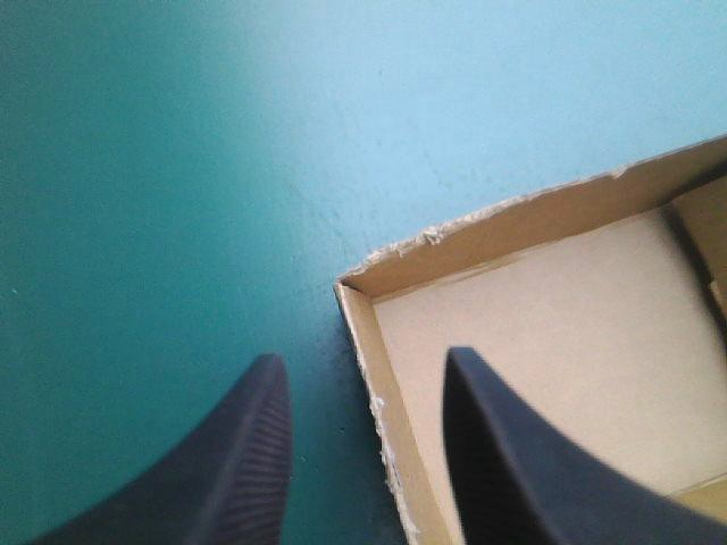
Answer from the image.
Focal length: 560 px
Give the lateral move that would center the gripper on the box at (584, 284).
14.7 centimetres to the right

